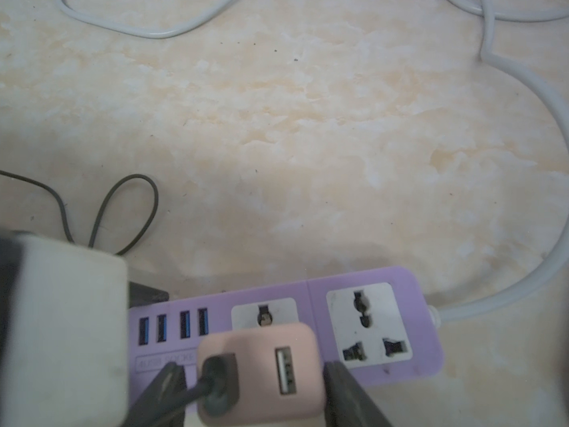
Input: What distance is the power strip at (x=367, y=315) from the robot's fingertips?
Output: About 6 centimeters
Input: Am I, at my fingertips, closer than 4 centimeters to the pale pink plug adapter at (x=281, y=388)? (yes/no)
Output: Yes
